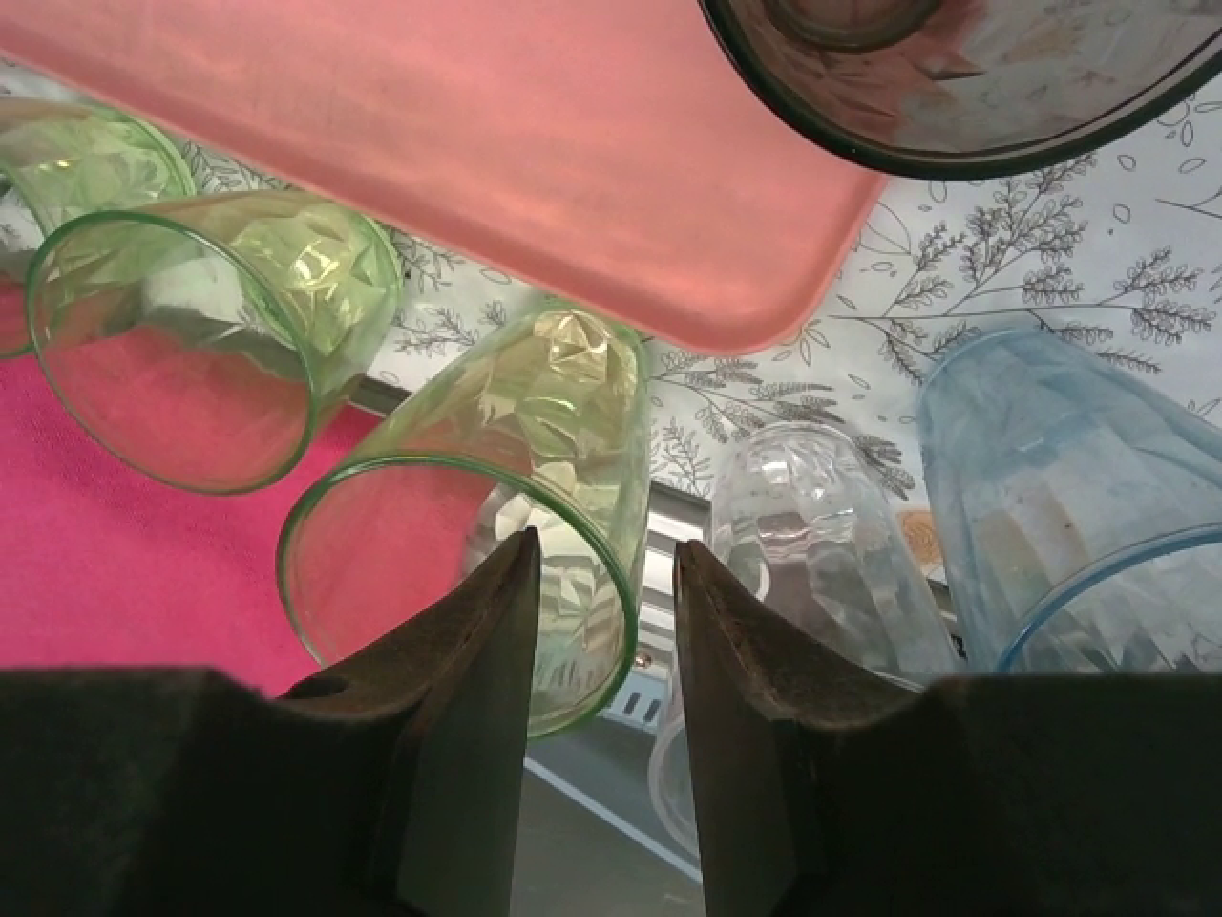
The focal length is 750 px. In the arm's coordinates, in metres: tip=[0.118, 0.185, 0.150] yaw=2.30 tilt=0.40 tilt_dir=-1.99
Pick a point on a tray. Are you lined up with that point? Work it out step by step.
Tray: pixel (579, 144)
Going straight down, the gripper lands at: (612, 531)
Offset right in the image ≈ -0.034 m
Offset up in the image ≈ 0.060 m
Image right, in the arm's axes = (cos(yaw), sin(yaw)) = (cos(2.30), sin(2.30)) = (-0.666, 0.746)
Image up, in the arm's axes = (-sin(yaw), cos(yaw)) = (-0.746, -0.666)
Move = offset right × image right + offset up × image up = -0.034 × (-0.666, 0.746) + 0.060 × (-0.746, -0.666) = (-0.022, -0.065) m
New position = tip + move = (0.118, 0.185) + (-0.022, -0.065) = (0.096, 0.120) m
Distance to move = √((-0.022)² + (-0.065)²) = 0.069 m
Lined up (within 0.02 m)? 0.069 ≥ 0.02, so no
